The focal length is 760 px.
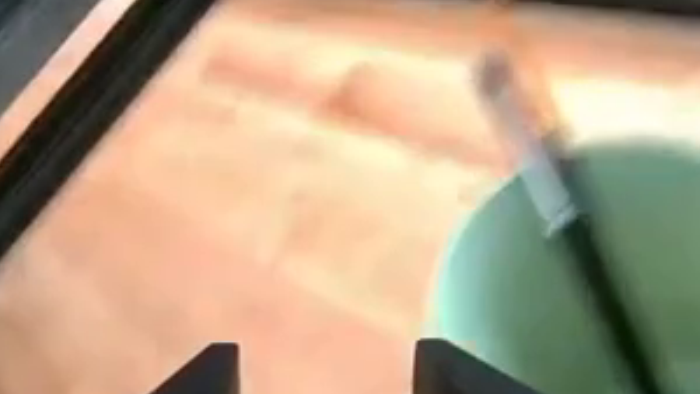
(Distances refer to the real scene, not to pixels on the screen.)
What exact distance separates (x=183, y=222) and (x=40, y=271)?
0.12 meters

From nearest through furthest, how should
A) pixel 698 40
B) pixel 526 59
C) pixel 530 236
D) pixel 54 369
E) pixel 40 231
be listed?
1. pixel 530 236
2. pixel 698 40
3. pixel 526 59
4. pixel 54 369
5. pixel 40 231

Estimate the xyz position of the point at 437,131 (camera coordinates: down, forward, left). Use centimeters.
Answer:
(-3.2, 39.5, -4.3)

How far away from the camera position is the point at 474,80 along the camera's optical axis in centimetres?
40.4

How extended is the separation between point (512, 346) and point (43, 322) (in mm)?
341

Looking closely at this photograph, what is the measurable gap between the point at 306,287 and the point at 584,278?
0.18 metres

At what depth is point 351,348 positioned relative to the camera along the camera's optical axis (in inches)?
13.36

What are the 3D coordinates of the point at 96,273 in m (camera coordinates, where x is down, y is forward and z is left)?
(0.049, 0.466, 0.160)

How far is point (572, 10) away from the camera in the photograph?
0.40 metres

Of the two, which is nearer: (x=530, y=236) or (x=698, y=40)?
(x=530, y=236)

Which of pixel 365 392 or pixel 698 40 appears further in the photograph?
pixel 698 40

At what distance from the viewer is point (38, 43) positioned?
3.18 meters

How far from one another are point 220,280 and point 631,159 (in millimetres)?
255

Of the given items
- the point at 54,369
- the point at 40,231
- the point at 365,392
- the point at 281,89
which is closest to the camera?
the point at 365,392

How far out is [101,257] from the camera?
47.4 centimetres

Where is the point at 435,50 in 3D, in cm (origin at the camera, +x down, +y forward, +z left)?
(-8.0, 43.4, -4.5)

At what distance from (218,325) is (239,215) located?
0.07 m

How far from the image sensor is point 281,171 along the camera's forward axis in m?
0.44

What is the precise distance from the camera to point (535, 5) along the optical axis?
1.358 feet

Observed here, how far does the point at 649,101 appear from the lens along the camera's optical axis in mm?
343

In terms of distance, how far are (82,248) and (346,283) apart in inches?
8.51

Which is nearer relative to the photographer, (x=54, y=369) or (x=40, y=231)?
(x=54, y=369)

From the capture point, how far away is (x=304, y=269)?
0.38m
